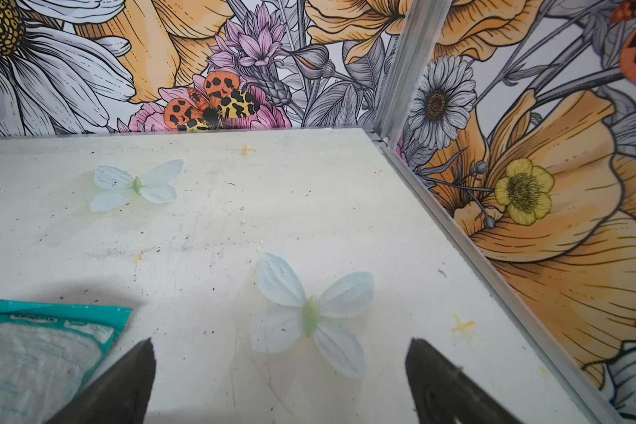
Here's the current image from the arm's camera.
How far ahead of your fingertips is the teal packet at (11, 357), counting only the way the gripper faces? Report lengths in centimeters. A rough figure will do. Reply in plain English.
Moving straight along its axis, the tool tip reaches the level of the teal packet at (11, 357) after 2 cm.
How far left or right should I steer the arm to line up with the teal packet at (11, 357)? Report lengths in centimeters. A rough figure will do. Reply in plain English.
The TCP must translate sideways to align with the teal packet at (11, 357), by 13 cm left.
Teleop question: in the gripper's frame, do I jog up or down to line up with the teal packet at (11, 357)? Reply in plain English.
In the end effector's frame, pointing straight at the teal packet at (11, 357) requires the gripper to move down.
